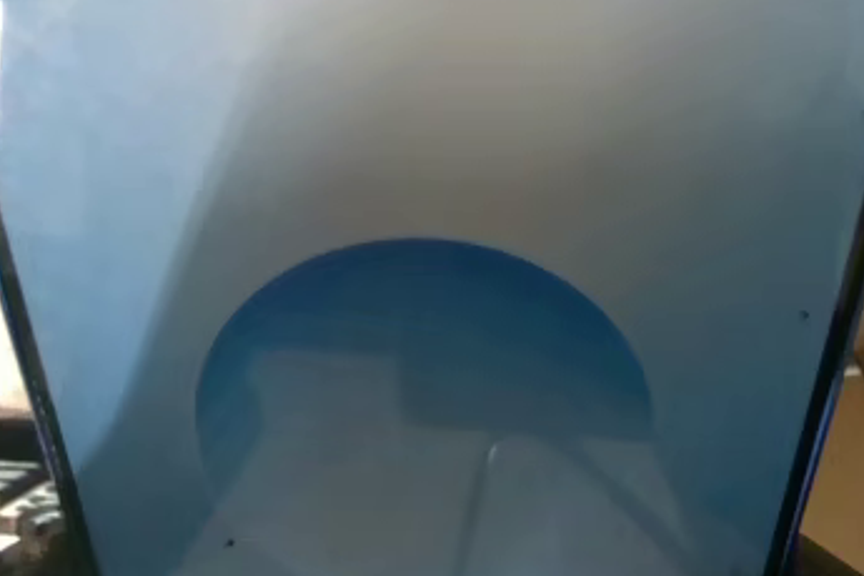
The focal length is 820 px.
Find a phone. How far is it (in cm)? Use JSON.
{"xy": [429, 138], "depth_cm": 6.5}
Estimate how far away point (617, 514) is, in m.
0.081
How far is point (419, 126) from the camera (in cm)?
6.5
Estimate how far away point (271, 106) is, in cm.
6.4
